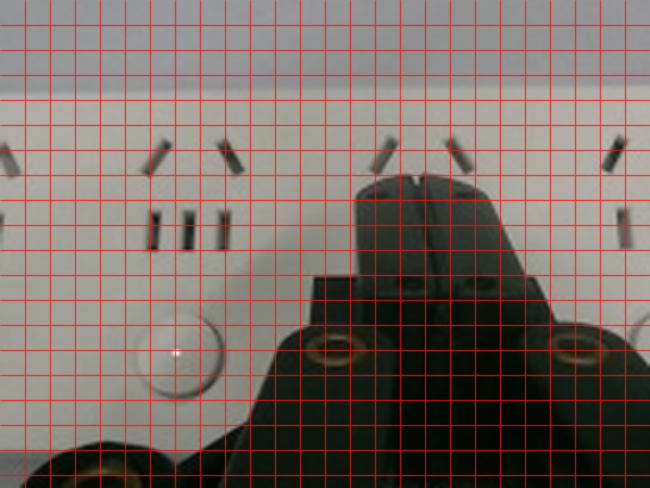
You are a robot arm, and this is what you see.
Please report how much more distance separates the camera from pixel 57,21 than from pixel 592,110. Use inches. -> 2.1 inches behind.
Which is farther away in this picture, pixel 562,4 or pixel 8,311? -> I'd go with pixel 562,4.
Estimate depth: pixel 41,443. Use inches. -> Roughly 4.8 inches from the viewpoint.
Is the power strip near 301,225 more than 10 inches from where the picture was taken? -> no
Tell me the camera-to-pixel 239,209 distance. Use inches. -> It's 5.3 inches away.
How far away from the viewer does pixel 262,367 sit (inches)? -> Maybe 4.9 inches.
